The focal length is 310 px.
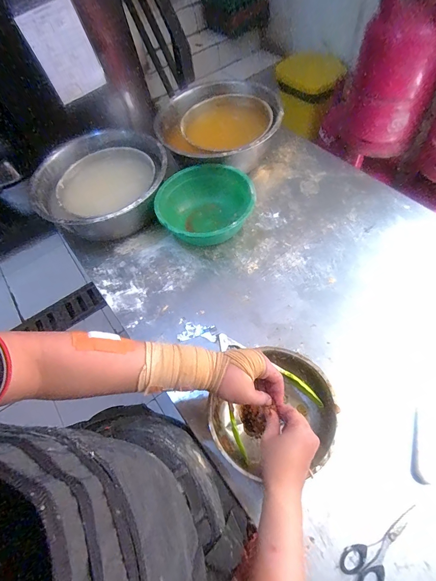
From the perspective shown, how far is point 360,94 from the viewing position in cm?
125.7

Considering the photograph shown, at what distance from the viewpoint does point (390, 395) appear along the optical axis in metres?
0.595

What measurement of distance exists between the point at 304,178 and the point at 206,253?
15.47 inches

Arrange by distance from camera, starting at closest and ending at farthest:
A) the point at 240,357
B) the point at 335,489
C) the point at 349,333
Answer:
1. the point at 240,357
2. the point at 335,489
3. the point at 349,333

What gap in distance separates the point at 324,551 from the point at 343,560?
0.097 ft

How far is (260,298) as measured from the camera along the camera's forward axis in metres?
0.734

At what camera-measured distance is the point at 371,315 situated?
68.6 centimetres

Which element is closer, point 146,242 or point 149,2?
point 146,242

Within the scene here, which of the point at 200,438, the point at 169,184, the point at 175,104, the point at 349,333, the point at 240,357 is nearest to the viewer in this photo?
the point at 240,357

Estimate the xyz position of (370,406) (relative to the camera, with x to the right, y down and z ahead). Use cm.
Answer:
(29.2, 22.3, 58.8)

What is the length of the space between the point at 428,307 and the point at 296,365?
36.4cm

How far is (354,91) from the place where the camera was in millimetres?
1279

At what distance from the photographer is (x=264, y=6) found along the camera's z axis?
7.033 ft

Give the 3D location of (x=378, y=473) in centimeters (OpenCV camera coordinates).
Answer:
(27.7, 31.6, 53.1)

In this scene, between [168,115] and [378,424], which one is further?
[168,115]

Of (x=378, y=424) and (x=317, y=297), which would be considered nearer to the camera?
(x=378, y=424)

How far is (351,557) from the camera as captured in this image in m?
0.476

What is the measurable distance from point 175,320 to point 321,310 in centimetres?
33.8

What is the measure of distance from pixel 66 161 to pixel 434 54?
4.105ft

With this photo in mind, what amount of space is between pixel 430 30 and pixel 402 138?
0.357m

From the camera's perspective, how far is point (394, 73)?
3.714 ft

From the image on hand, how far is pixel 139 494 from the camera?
0.232m

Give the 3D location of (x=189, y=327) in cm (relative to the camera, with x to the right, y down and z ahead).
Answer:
(-6.5, 8.5, 71.0)
